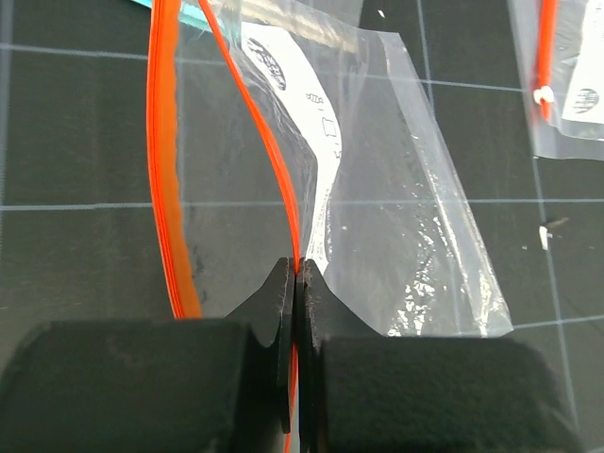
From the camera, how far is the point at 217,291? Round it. About 25 centimeters
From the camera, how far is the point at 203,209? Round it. About 26 centimeters
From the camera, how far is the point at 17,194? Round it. About 23 centimeters
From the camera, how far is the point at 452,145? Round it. About 32 centimeters
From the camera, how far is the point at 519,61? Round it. About 35 centimeters
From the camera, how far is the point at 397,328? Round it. About 28 centimeters
